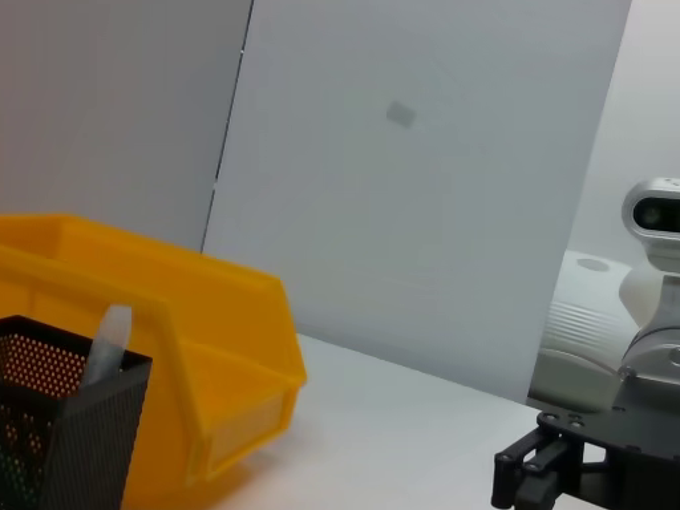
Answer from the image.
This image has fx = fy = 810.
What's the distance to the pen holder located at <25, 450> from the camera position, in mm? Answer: Looks like 294 mm.
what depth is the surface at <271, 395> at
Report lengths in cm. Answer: It's roughly 49.9 cm from the lens.
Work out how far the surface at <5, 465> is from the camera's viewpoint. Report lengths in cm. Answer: 29.5 cm.
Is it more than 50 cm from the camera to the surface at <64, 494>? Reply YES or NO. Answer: NO
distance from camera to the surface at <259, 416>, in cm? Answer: About 49.1 cm.
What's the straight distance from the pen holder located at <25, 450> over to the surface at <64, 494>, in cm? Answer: Best guess: 2.9 cm.
